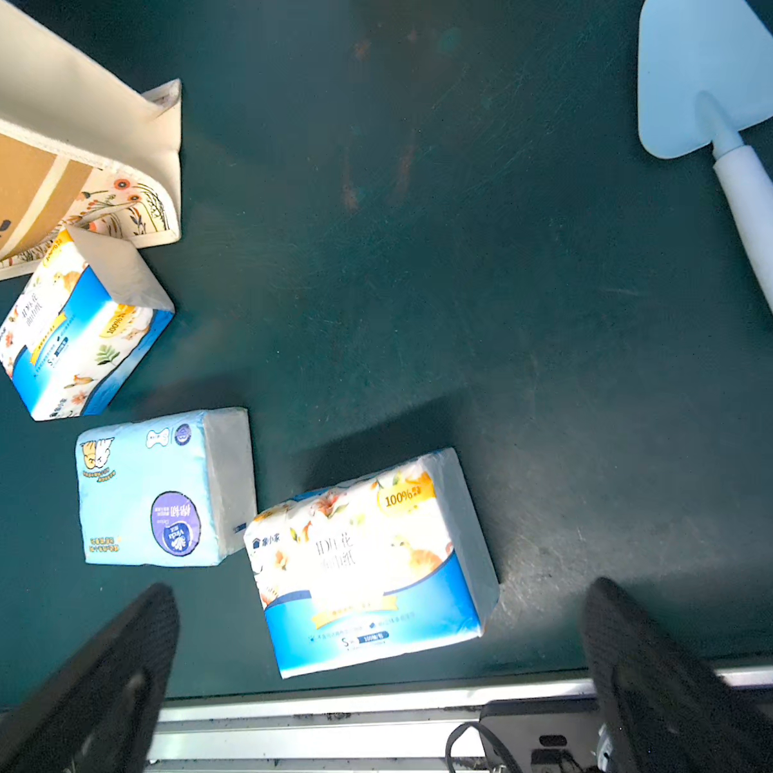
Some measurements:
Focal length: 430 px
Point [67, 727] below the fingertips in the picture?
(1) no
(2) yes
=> 2
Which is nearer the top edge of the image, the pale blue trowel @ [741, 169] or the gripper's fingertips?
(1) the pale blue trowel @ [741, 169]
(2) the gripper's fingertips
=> 1
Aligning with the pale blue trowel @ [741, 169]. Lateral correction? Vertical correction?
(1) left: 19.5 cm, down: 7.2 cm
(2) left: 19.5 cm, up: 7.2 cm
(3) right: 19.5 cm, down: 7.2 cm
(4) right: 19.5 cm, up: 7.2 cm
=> 4
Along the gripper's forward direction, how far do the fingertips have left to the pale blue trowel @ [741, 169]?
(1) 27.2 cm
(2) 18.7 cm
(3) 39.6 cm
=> 2
